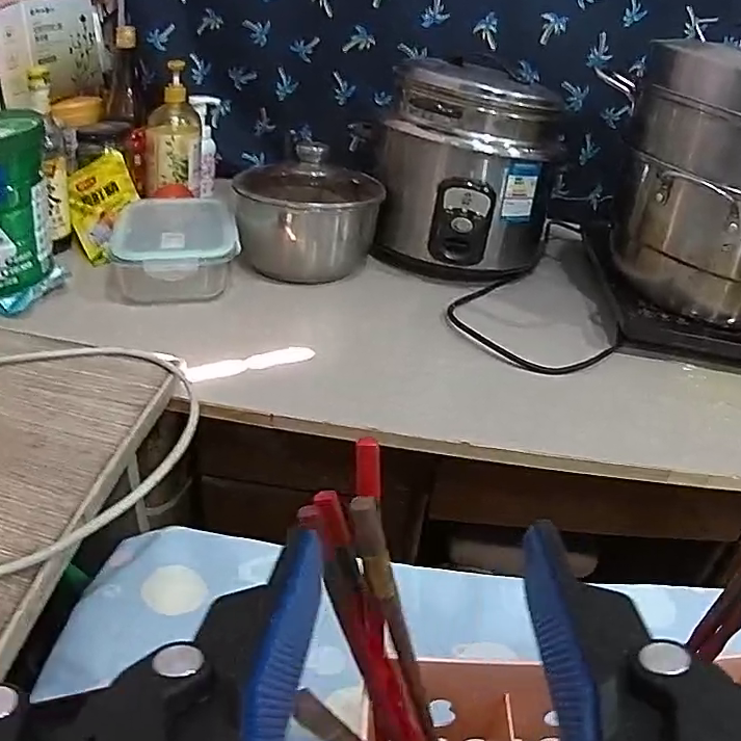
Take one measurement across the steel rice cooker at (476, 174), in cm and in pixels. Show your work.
Actual size ≈ 23.0 cm
Edges: (375, 152), (551, 191)
Apparent size = √((551 − 375)² + (191 − 152)²) = 180 px
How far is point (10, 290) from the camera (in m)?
0.596
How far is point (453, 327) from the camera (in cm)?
71.9
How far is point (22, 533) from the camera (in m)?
0.345
